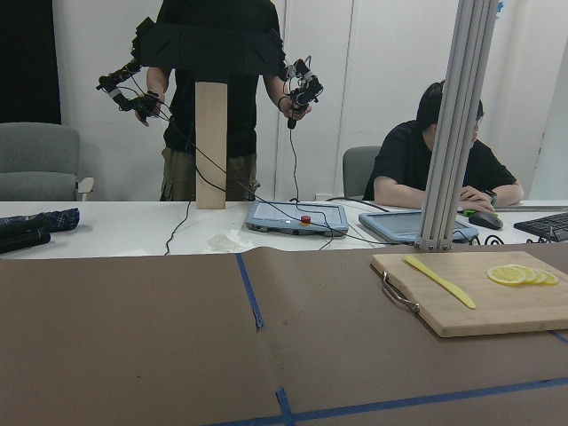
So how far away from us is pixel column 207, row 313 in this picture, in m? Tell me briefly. Pixel column 207, row 313 sits 0.56 meters from the camera.
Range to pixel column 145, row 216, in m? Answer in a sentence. The estimated depth of pixel column 145, row 216 from the camera is 1.23 meters.
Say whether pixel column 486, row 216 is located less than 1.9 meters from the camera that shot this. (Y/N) Y
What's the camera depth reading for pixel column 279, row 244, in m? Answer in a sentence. From the viewpoint of this photo, pixel column 279, row 244 is 1.09 meters away.
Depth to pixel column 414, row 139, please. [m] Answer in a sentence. From the viewpoint of this photo, pixel column 414, row 139 is 1.57 meters away.
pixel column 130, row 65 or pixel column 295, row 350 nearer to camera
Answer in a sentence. Comparing pixel column 130, row 65 and pixel column 295, row 350, the smaller distance from the camera belongs to pixel column 295, row 350.
